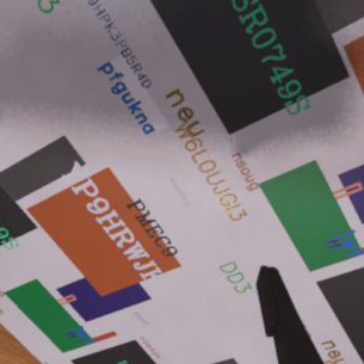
Ranking point x=134, y=6 and point x=48, y=165 by distance from the camera, which comes out farther?
Point x=48, y=165.

From the camera's point of view, which is nearer: point x=343, y=35 or point x=40, y=194?
Point x=343, y=35.

Tell me the distance from the camera to point x=352, y=295.
Approx. 18.4cm.

